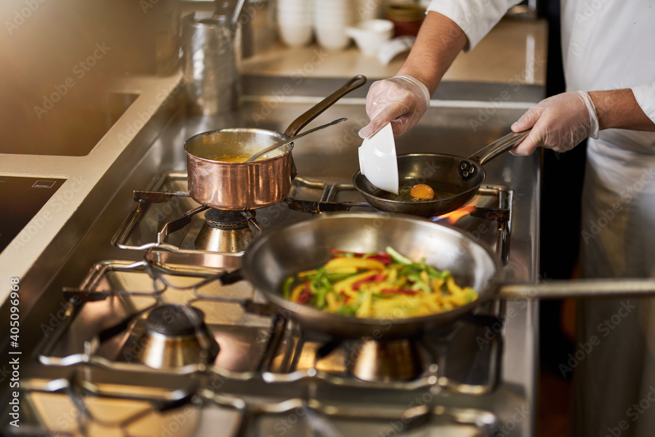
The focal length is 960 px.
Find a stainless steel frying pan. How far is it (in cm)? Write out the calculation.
Position in the image: (367, 238)
Edge pixels: (243, 264), (498, 268)
Size in pixels = sqrt((498 - 243)**2 + (268 - 264)**2) = 255 px
Real size ~ 30.4 cm
Depth = focal length * real size / size in pixels = 960 * 30.4 / 255 = 114.4 cm
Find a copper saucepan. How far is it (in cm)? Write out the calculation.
Position in the image: (248, 174)
Edge pixels: (190, 195), (365, 82)
Size in pixels = sqrt((365 - 190)**2 + (195 - 82)**2) = 208 px
Real size ~ 26.9 cm
Depth = focal length * real size / size in pixels = 960 * 26.9 / 208 = 124.2 cm
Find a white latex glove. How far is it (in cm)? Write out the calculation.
Position in the image: (557, 123)
Edge pixels: (509, 152), (595, 108)
Size in pixels = sqrt((595 - 509)**2 + (152 - 108)**2) = 97 px
Real size ~ 13.8 cm
Depth = focal length * real size / size in pixels = 960 * 13.8 / 97 = 136.6 cm
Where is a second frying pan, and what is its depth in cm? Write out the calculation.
Position in the image: (437, 176)
Edge pixels: (367, 201), (529, 132)
Size in pixels = sqrt((529 - 367)**2 + (201 - 132)**2) = 176 px
Real size ~ 24.8 cm
Depth = focal length * real size / size in pixels = 960 * 24.8 / 176 = 135.3 cm
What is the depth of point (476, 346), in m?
1.08
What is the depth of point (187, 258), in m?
1.22
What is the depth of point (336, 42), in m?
1.96
